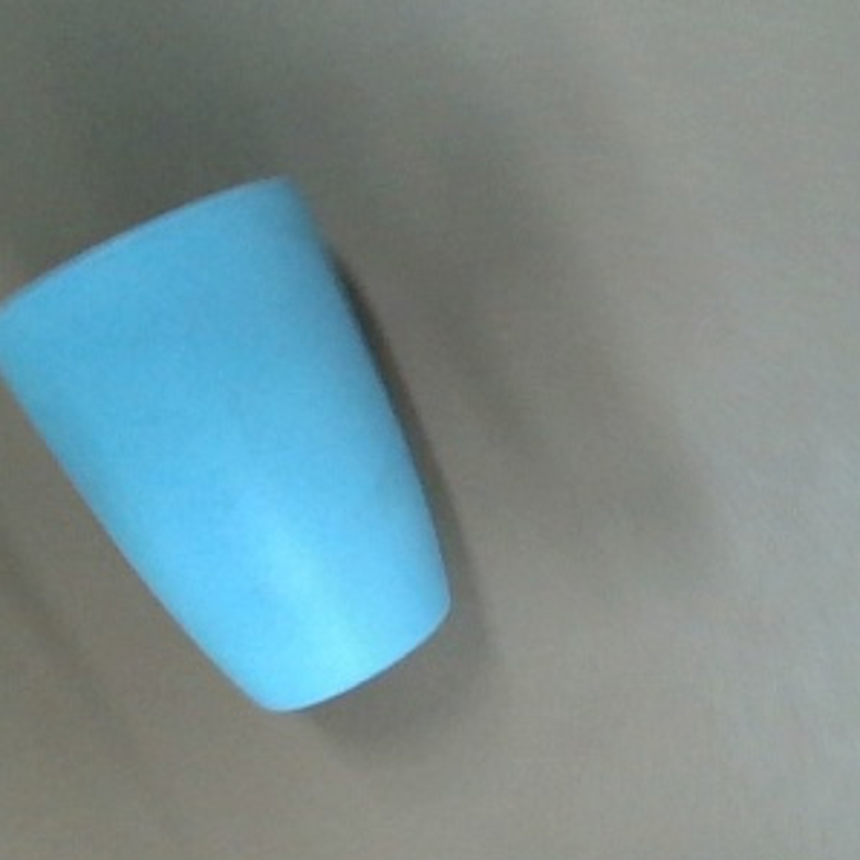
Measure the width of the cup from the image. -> 6.5 centimetres
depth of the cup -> 21.6 centimetres
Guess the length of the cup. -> 10.4 centimetres
